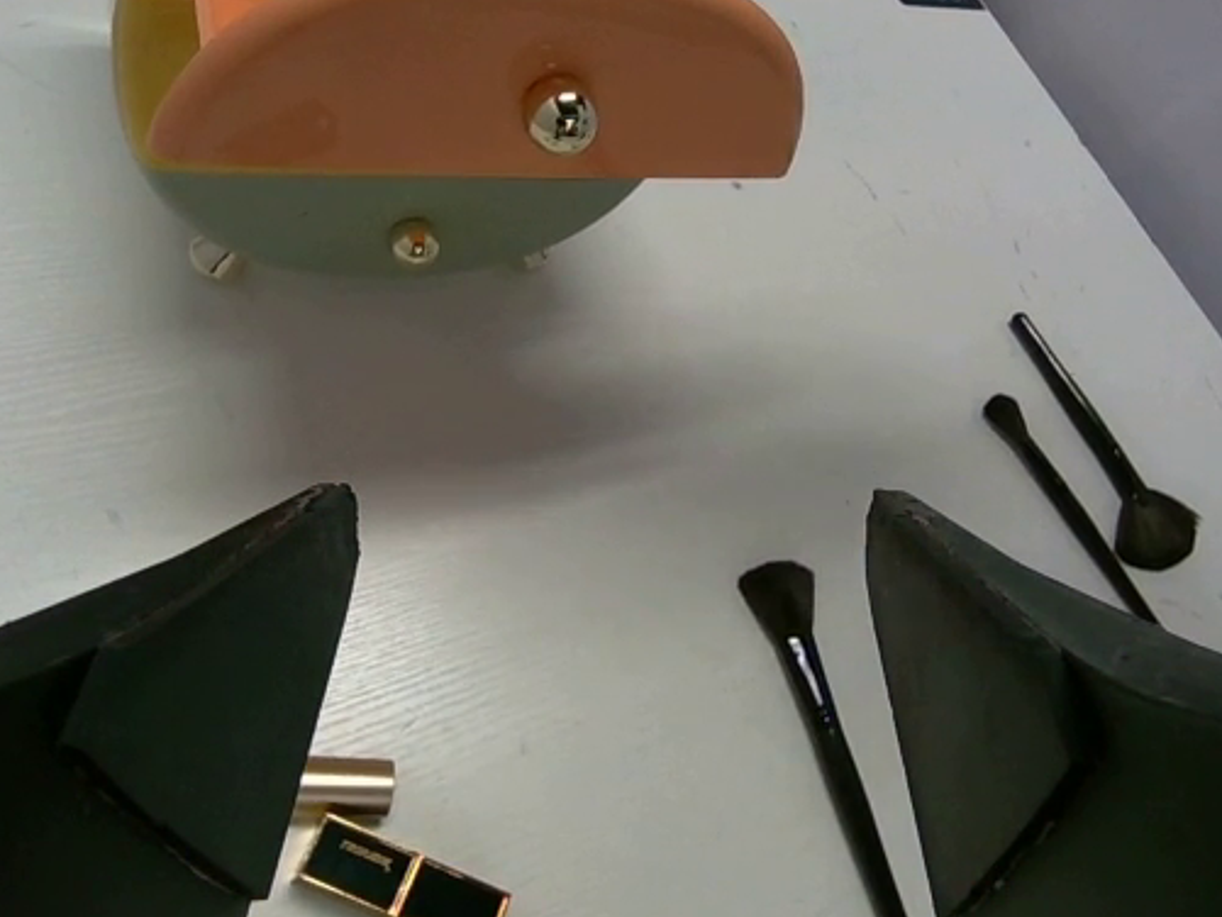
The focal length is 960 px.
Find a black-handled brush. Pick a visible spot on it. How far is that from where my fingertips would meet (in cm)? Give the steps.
Where the fingertips would meet: at (605, 509), depth ≈ 14.9 cm
Black-handled brush: at (1003, 410), depth ≈ 60.3 cm
Ahead = object depth - fingertip depth = 60.3 - 14.9 = 45.4 cm
Right of the fingertips ≈ 23.5 cm
Down from the fingertips ≈ -1.1 cm
Distance = √(ahead² + right² + down²) = √(45.4² + 23.5² + (-1.1)²) = 51.1 cm
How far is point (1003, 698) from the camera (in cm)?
9.3
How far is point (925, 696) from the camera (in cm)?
11.8
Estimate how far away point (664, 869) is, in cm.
39.5
